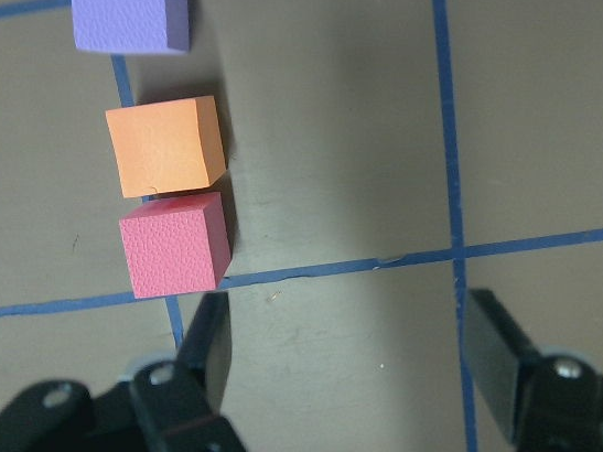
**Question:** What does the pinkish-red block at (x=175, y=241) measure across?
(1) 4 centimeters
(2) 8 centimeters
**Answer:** (2)

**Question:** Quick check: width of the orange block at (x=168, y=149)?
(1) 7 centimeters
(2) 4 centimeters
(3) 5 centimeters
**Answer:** (1)

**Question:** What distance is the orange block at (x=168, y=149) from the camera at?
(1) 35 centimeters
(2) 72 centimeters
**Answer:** (1)

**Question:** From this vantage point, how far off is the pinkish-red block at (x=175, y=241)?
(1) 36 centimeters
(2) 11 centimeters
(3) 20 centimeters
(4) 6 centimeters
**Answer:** (1)

